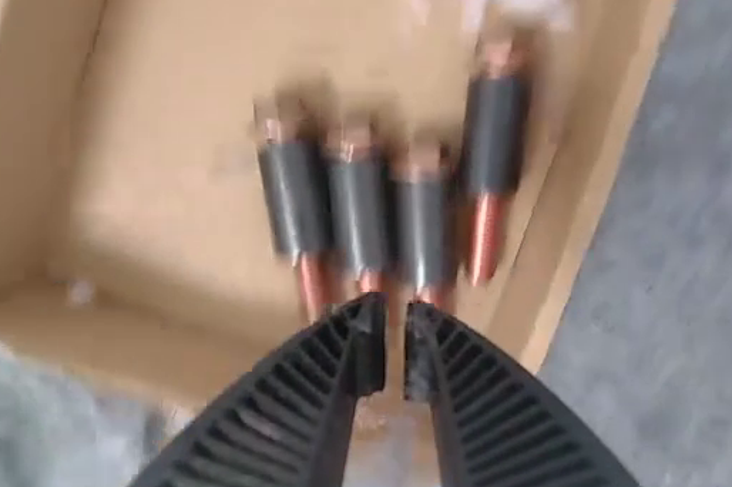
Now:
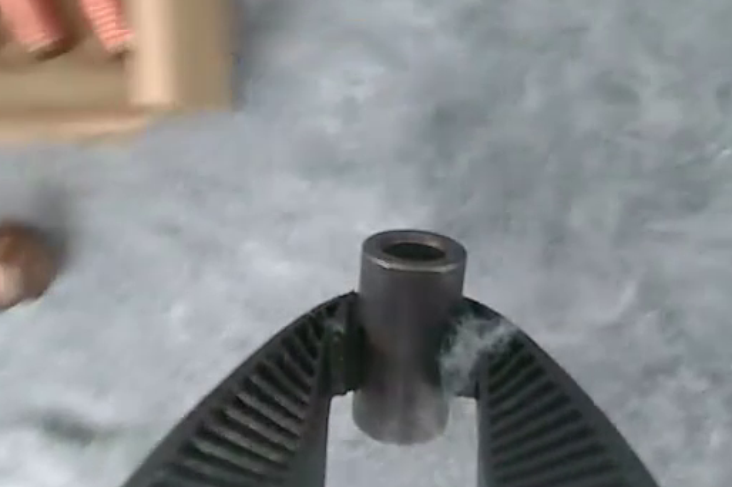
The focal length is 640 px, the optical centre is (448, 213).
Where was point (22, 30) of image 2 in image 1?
hidden
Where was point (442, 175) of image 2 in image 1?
out of view
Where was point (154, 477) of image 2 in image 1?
on the gripper
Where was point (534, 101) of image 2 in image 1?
out of view
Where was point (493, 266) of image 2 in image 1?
out of view
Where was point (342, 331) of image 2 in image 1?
on the gripper
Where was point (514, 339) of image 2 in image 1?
on the gripper
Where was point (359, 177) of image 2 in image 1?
out of view
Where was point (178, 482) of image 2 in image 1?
on the gripper
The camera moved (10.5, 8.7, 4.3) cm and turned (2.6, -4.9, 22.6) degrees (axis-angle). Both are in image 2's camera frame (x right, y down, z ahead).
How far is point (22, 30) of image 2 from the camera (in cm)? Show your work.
In image 1: hidden, so can't triangulate
Depth by eye ≈ 15.0 cm
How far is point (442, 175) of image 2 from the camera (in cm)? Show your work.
In image 1: out of view, so can't triangulate
Depth by eye ≈ 15.6 cm
